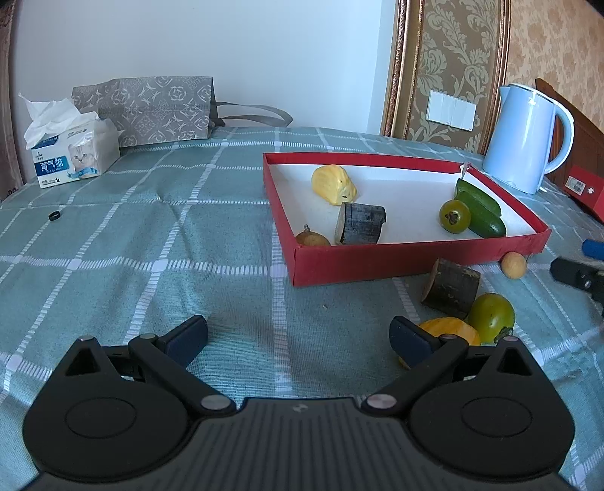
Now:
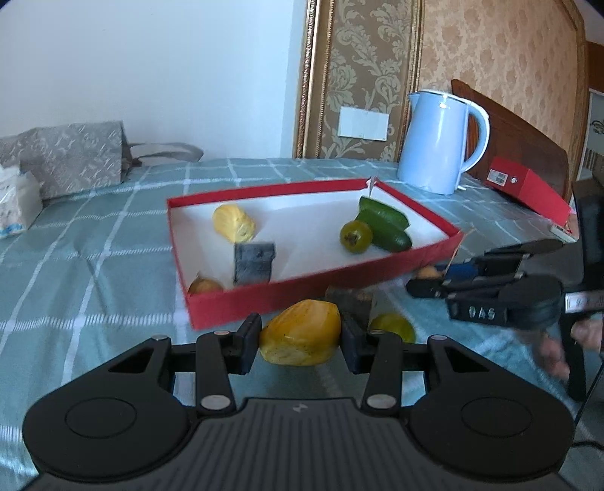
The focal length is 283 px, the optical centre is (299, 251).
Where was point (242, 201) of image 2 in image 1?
[342, 166]
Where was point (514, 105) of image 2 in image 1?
[593, 114]
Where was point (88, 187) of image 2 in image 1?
[171, 139]
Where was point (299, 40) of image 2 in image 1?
[391, 20]
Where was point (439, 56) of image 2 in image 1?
[525, 52]
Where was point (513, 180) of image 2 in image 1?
[590, 191]
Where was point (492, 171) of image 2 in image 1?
[570, 178]
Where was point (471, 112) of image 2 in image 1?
[558, 113]
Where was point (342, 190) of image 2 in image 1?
[436, 171]
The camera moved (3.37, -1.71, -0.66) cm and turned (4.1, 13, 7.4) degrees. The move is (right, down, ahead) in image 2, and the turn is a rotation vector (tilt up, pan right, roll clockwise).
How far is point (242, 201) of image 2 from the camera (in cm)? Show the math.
In image 1: (342, 166)
Lens distortion: small
With the camera's turn undone = (342, 166) rotated by (-4.1, -13, -7.4) degrees = (268, 187)
Parallax in x = 268 − 242 = 26 px
Pixels from centre = 268 − 299 = -31 px
Depth = (focal length × move right − pixels from centre × move ahead) ÷ parallax = (283 × 3.37 − (-31) × (-0.66)) ÷ 26 = (953.71 − 20.46) ÷ 26 = 933.25 ÷ 26 = 35.9 cm
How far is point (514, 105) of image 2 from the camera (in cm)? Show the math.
In image 1: (593, 114)
Lens distortion: too large to triangulate
Depth ≈ 103.3 cm
